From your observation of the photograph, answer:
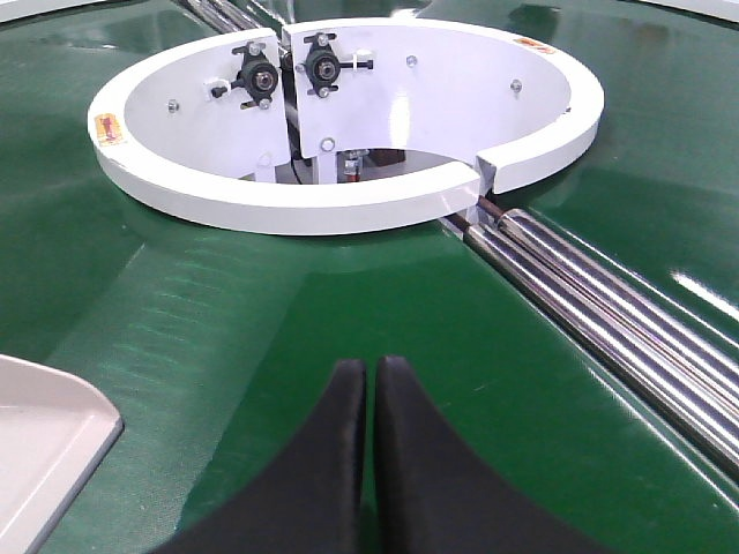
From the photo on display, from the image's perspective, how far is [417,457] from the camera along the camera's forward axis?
81 mm

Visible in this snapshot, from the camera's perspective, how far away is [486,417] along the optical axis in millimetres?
375

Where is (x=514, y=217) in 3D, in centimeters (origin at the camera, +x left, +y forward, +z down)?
(-14.6, 57.0, -4.2)

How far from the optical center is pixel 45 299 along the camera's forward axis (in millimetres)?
472

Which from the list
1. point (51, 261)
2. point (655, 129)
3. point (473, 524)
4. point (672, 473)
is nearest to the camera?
point (473, 524)

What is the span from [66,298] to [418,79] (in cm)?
72.3

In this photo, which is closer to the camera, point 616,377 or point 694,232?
point 616,377

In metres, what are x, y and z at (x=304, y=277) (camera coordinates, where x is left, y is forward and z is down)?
(0.055, 0.488, 0.016)

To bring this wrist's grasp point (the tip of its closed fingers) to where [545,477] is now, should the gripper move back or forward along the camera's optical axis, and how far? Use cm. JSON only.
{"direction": "forward", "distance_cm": 22.1}

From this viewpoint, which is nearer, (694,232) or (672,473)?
(672,473)

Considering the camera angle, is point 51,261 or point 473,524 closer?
point 473,524

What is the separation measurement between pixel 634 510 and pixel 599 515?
0.02 m

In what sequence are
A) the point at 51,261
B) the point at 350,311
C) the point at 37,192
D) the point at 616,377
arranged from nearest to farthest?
the point at 616,377 → the point at 350,311 → the point at 51,261 → the point at 37,192

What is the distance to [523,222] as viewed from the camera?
1.849 feet

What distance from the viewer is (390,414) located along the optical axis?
9.5 cm

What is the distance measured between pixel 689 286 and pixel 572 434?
20.5 centimetres

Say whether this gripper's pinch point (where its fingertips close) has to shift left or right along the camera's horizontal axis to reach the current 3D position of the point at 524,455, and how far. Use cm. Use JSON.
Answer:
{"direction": "right", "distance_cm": 9.7}

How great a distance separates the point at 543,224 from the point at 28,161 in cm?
58.1

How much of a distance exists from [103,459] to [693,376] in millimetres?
399

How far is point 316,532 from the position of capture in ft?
0.21

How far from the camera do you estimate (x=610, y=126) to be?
0.74m

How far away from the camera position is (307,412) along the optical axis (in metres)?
0.38

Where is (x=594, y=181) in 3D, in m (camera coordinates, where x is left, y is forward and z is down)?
(-0.247, 0.625, -0.085)

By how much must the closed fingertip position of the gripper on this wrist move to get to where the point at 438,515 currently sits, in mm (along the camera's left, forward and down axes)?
(-8, -51, 1)

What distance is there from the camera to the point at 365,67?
1.00 metres

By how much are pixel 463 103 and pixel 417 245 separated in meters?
0.54

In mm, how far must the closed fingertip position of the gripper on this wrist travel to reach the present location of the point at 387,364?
268
